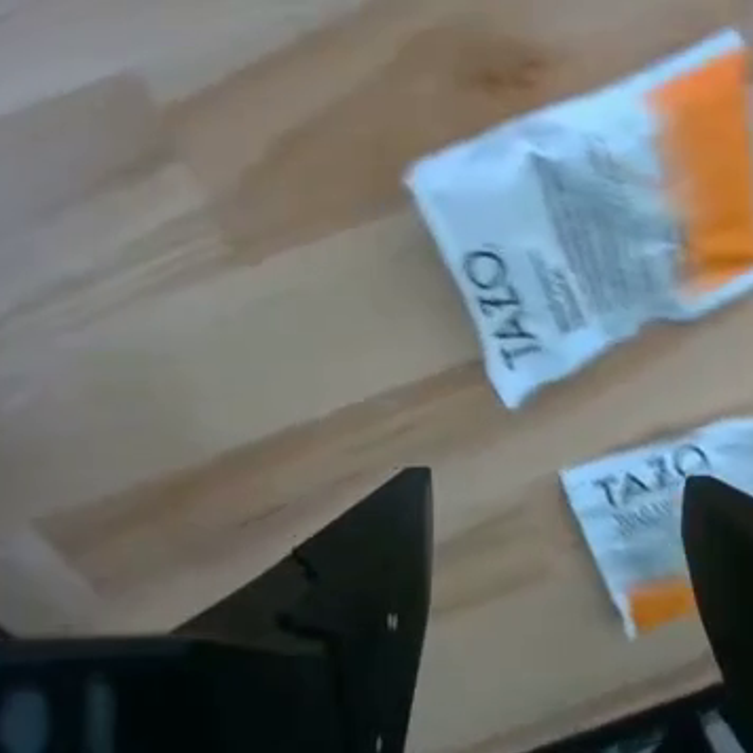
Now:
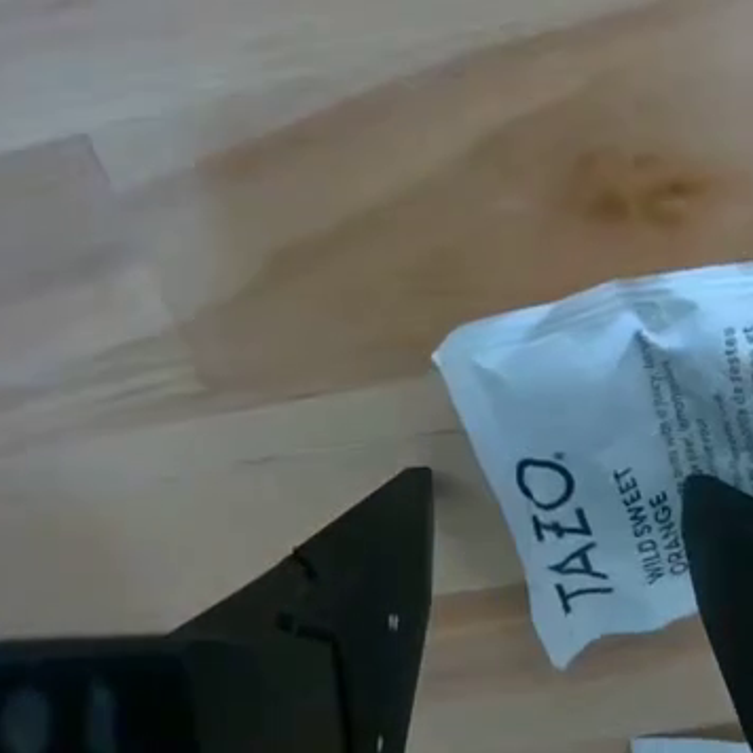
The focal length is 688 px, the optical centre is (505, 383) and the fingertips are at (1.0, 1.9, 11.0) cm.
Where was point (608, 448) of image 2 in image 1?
[521, 236]
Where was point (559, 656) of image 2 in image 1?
[510, 404]
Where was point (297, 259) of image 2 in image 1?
[294, 139]
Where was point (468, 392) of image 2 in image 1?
[430, 208]
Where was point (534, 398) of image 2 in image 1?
[471, 207]
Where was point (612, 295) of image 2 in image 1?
[509, 128]
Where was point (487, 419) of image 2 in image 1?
[443, 227]
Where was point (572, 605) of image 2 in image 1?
[513, 364]
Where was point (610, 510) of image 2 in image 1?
[529, 283]
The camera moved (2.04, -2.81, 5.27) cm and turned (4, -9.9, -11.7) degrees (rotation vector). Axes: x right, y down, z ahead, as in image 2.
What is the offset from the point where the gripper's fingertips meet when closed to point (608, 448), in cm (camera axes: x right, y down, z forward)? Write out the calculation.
In image 1: (521, 236)
Lens distortion: small
With the camera's turn undone = (521, 236) rotated by (-4, 9.9, 11.7) degrees = (665, 301)
Disparity in y = 301 - 448 = -147 px
Pixels from centre = 301 - 383 = -82 px
Depth = (focal length * move down - pixels from centre * move ahead) / disparity = (688 * (-2.81) - (-82) * 5.27) / (-147) = (-1933.28 - (-432.14)) / (-147) = -1501.14 / (-147) = 10.2 cm
Right of the camera = (x - centre x) * depth / focal length = (608 - 505) * 10.2 / 688 = 1.5 cm
Down from the camera = (y - centre y) * depth / focal length = (448 - 383) * 10.2 / 688 = 1.0 cm
From the fingertips = (right, down, depth) - fingertips = (1.5, 1.0, 10.2) - (1.0, 1.9, 11.0) = (0.5, -0.9, -0.8) cm
Would the fingertips close on that exact spot? maybe
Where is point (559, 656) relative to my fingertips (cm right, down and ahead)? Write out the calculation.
In image 1: (510, 404)
Lens distortion: small
With the camera's turn undone = (510, 404) rotated by (-4, 9.9, 11.7) degrees = (620, 466)
Disparity in y = 466 - 656 = -190 px
Pixels from centre = 466 - 383 = 83 px
Depth = (focal length * move down - pixels from centre * move ahead) / disparity = (688 * (-2.81) - 83 * 5.27) / (-190) = (-1933.28 - 437.41) / (-190) = -2370.69 / (-190) = 12.5 cm
Right of the camera = (x - centre x) * depth / focal length = (559 - 505) * 12.5 / 688 = 1.0 cm
Down from the camera = (y - centre y) * depth / focal length = (656 - 383) * 12.5 / 688 = 5.0 cm
From the fingertips = (right, down, depth) - fingertips = (1.0, 5.0, 12.5) - (1.0, 1.9, 11.0) = (0.0, 3.1, 1.5) cm
Would the fingertips close on that exact spot? no
